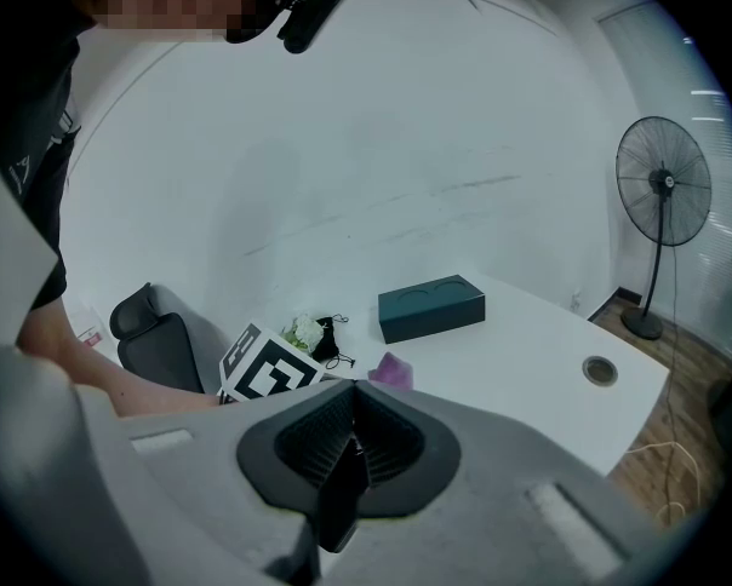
How far into the scene is the cloth @ x=393, y=374, counting from the camera?
Options: 0.238 m | 0.119 m | 0.059 m
0.238 m
How far away from the viewer does the spot at x=213, y=260 sit?
Options: 0.491 m | 0.273 m
0.491 m
Which of these is closer to the viewer: the spot at x=399, y=137 or the spot at x=452, y=383?
Options: the spot at x=452, y=383 | the spot at x=399, y=137
the spot at x=452, y=383
Determine whether the spot at x=346, y=212 is positioned at a distance of less than 0.3 m from the camera.
Options: Yes | No
No
In terms of distance to the camera, which is greater: the spot at x=455, y=381 or the spot at x=518, y=191?
Options: the spot at x=518, y=191 | the spot at x=455, y=381
the spot at x=518, y=191
